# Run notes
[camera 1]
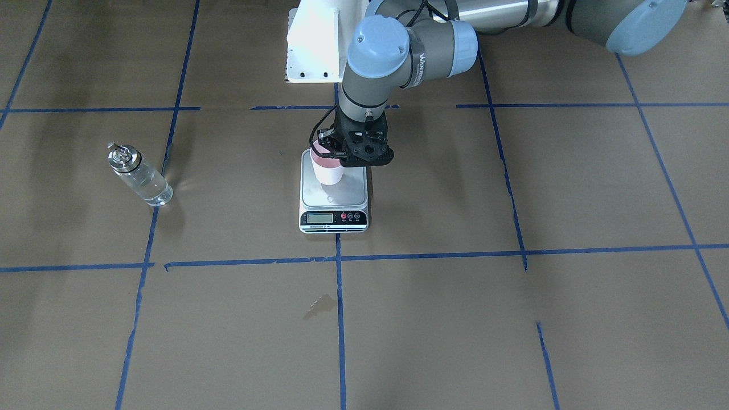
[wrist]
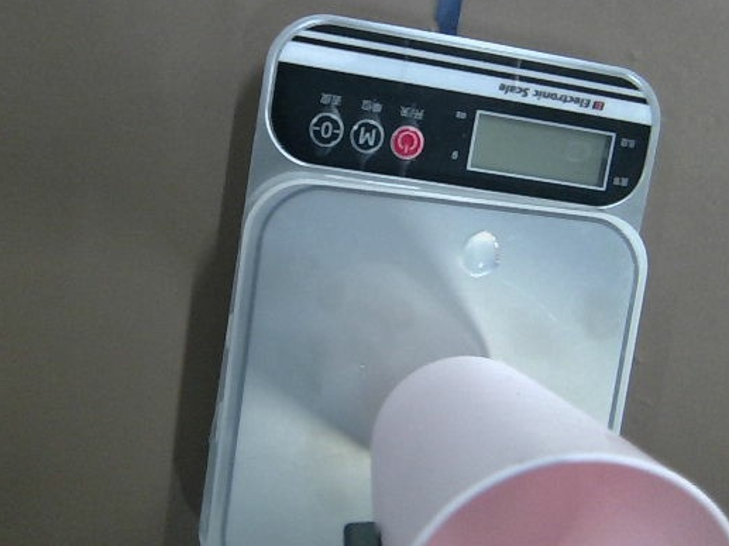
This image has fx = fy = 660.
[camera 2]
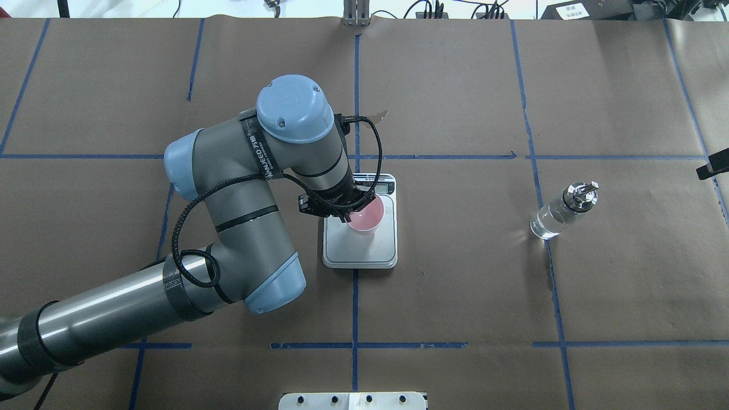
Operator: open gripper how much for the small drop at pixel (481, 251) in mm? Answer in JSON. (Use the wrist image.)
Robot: {"value_mm": 14}
